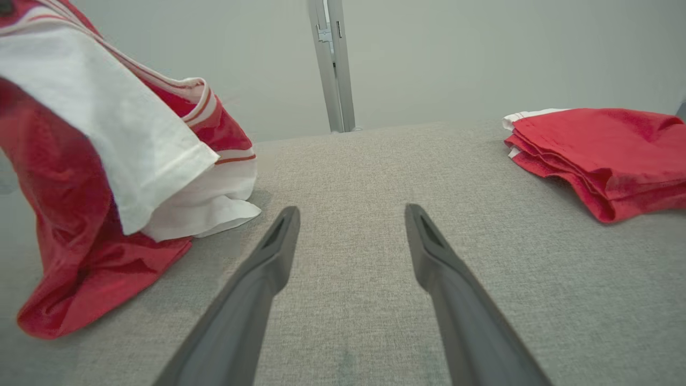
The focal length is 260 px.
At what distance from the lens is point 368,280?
0.637 feet

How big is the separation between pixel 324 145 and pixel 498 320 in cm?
35.2

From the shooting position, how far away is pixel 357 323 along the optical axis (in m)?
0.17

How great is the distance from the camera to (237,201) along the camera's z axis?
253 millimetres

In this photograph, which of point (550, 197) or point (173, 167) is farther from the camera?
point (550, 197)

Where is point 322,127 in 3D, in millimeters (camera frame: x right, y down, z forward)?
(-57, -186, 753)

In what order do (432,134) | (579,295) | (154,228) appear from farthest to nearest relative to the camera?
(432,134) > (154,228) > (579,295)

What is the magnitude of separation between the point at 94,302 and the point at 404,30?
706mm

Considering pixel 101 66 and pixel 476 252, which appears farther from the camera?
pixel 476 252

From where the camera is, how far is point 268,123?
0.75m

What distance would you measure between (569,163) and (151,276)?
369mm

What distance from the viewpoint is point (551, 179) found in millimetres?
254

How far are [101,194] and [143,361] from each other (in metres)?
0.12

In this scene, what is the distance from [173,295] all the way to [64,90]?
156 millimetres

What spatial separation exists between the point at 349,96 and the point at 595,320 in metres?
0.66

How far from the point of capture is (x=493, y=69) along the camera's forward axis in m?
0.65

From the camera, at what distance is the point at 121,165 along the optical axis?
13.7 cm

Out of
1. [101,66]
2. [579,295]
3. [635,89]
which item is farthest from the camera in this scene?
[635,89]

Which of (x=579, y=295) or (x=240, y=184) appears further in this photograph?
(x=240, y=184)

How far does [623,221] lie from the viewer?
204mm

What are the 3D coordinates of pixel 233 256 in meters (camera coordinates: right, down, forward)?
(-0.095, 0.055, 0.229)

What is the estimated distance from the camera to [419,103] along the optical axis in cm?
70.9

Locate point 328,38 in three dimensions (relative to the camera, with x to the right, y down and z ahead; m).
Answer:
(-0.035, -0.367, 0.627)
